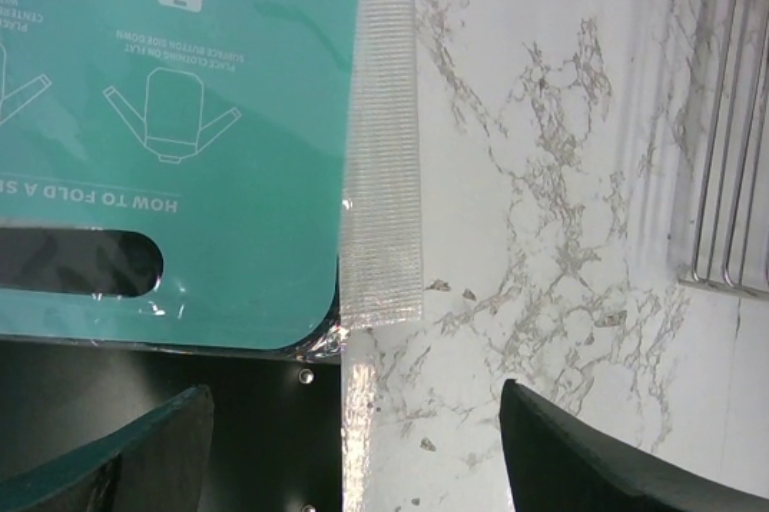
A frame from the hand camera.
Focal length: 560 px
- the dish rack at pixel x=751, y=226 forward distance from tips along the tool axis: 22.7 cm
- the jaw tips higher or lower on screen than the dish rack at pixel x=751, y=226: Lower
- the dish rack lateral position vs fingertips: Right by 28.0 cm
